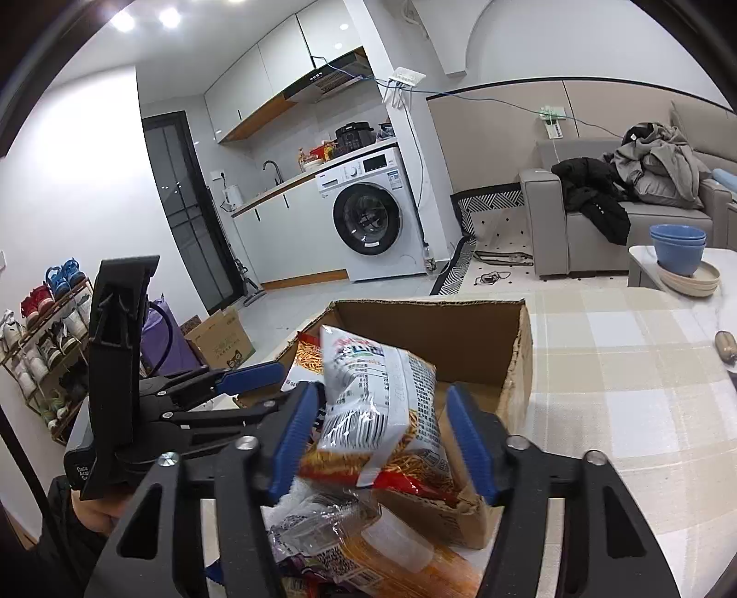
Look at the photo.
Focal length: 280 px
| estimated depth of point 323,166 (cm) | 214.4 |
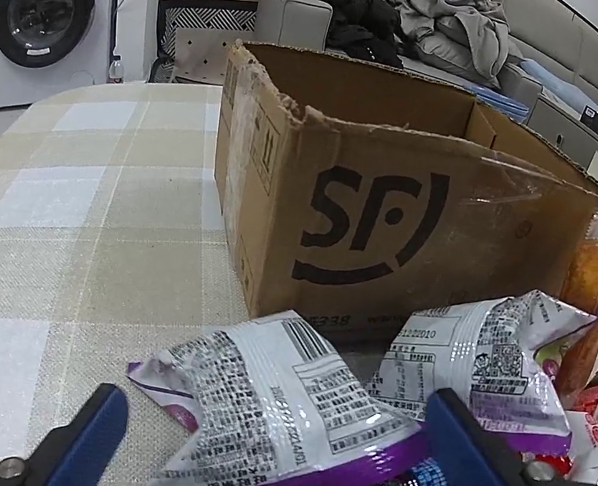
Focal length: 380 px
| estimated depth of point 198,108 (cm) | 43.2 |
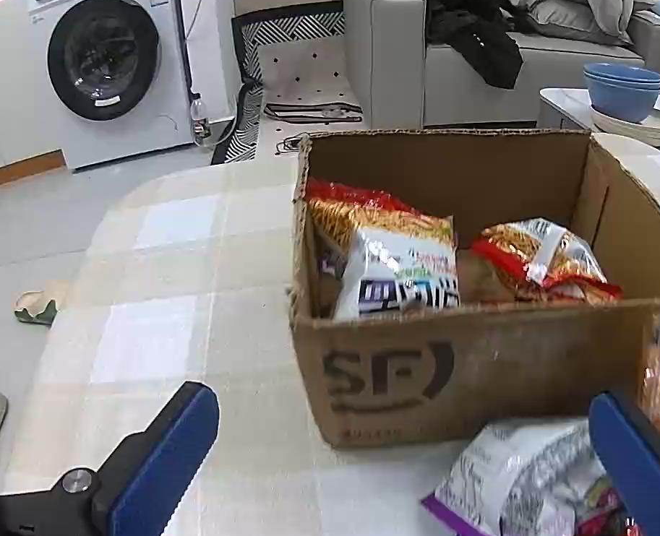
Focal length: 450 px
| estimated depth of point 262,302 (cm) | 36.8 |
